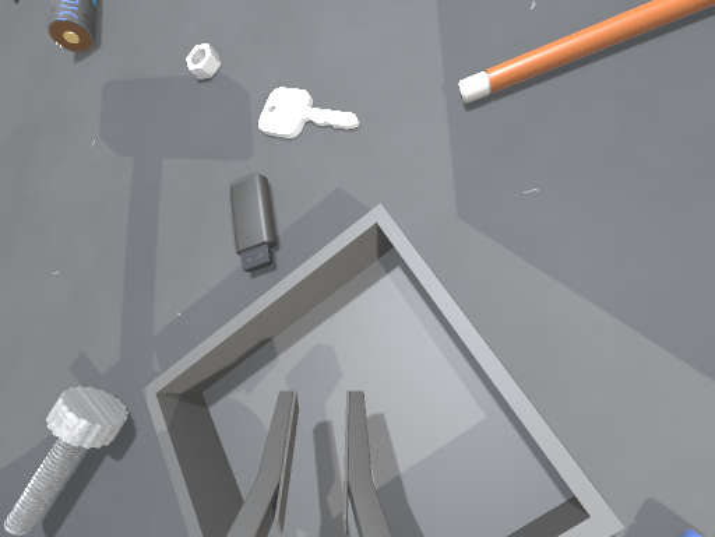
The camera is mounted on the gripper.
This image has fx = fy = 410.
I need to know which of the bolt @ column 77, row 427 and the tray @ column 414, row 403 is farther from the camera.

the bolt

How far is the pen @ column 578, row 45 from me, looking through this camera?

15.3 cm

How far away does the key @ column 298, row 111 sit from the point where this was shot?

20.1 cm

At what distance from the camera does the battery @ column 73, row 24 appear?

27.3 cm

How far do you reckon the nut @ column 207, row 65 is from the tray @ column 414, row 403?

20.9 cm

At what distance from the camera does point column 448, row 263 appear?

15.8 cm

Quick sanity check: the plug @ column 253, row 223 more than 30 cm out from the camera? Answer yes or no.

no

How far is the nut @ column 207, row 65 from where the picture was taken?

23.1 cm

